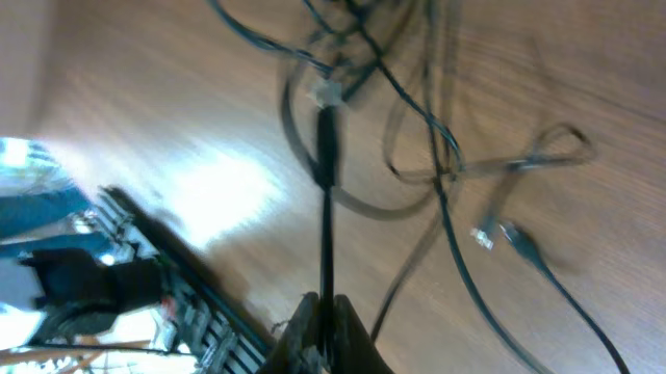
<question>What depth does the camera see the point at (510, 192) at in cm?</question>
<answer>25.2 centimetres</answer>
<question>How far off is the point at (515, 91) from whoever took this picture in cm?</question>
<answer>25.0 centimetres</answer>
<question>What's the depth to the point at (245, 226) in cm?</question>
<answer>39.3 centimetres</answer>
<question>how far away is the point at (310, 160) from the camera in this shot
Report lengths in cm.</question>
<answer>34.6 centimetres</answer>
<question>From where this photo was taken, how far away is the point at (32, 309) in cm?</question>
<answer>28.7 centimetres</answer>
